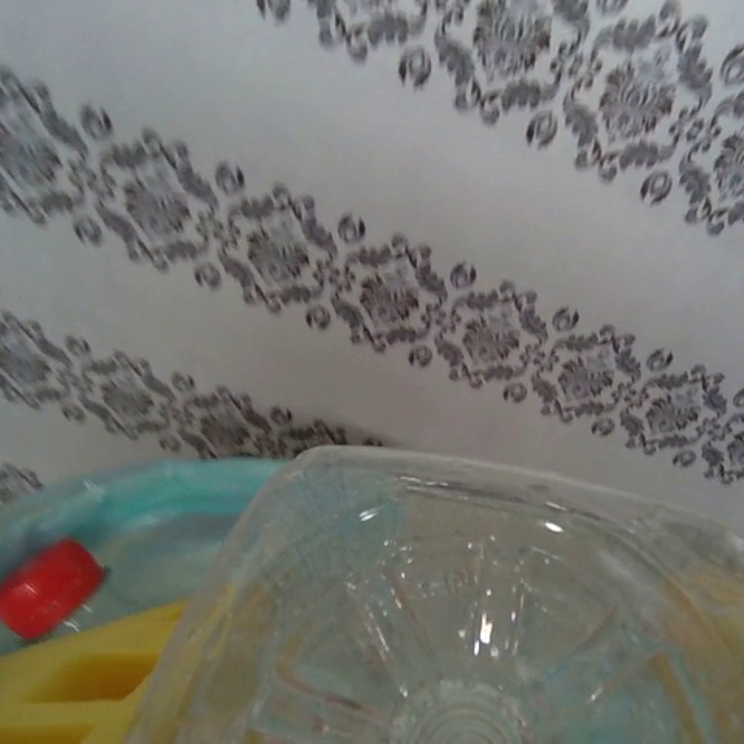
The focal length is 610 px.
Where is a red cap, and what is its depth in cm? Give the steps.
Position in the image: (47, 589)
Endpoints: (25, 563), (69, 616)
Size in the image = √((69 - 25)² + (616 - 563)²) = 69 px
Actual size ≈ 2.2 cm
Depth = focal length × actual size / size in the image = 610 × 2.2 / 69 = 19.4 cm
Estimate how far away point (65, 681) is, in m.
0.067
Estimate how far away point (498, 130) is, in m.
0.263
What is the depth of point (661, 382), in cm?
34.3
